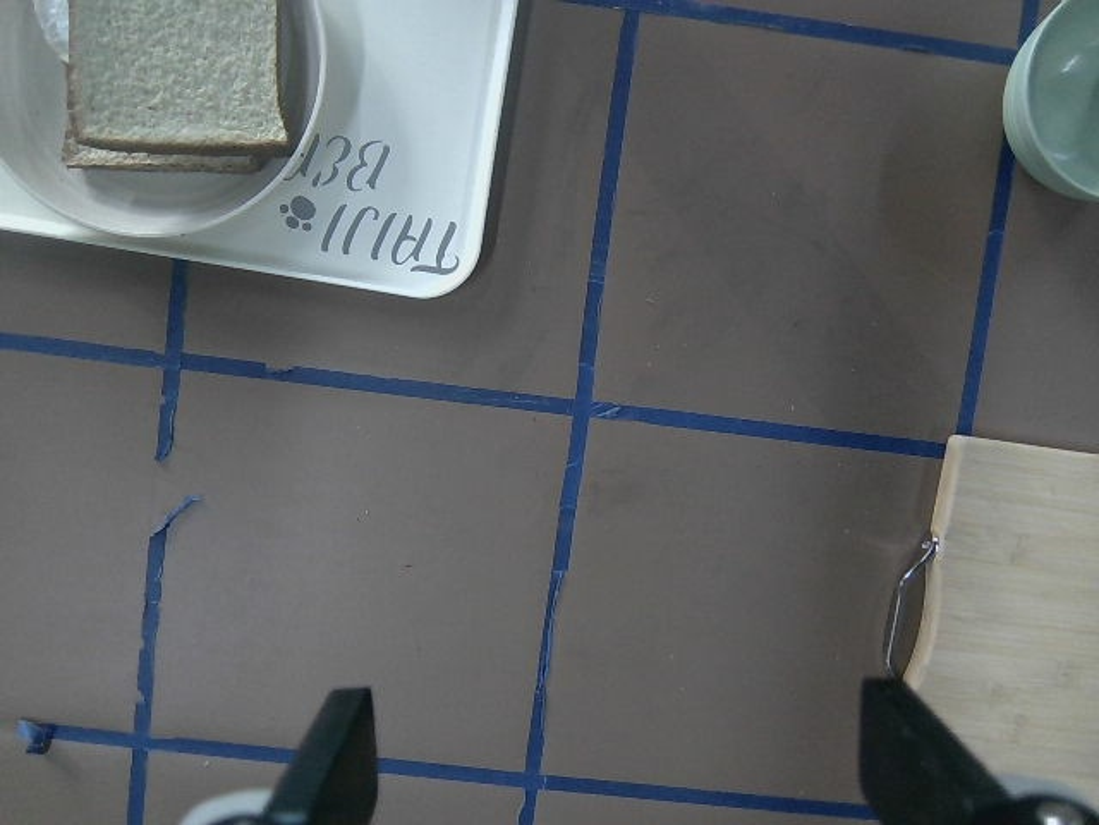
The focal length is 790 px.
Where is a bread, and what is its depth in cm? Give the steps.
Position in the image: (174, 76)
Endpoints: (69, 77), (277, 77)
Span in pixels = 277 − 69 = 208 px
True span ≈ 10.3 cm
Distance = focal length × true span / span in pixels = 790 × 10.3 / 208 = 39.1 cm
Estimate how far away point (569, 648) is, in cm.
49.5
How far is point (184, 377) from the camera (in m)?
0.47
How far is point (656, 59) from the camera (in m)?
0.46
